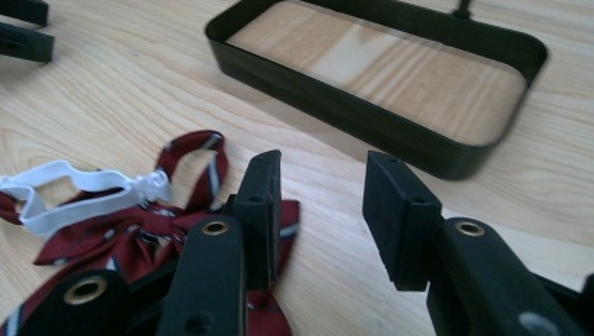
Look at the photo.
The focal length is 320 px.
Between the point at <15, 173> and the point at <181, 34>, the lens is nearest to the point at <15, 173>.
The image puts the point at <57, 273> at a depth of 156 millimetres.
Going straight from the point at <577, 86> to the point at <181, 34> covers 292 millimetres.
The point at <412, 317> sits 134 millimetres from the camera.
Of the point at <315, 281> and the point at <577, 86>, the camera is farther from the point at <577, 86>.
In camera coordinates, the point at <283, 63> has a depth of 221 millimetres.
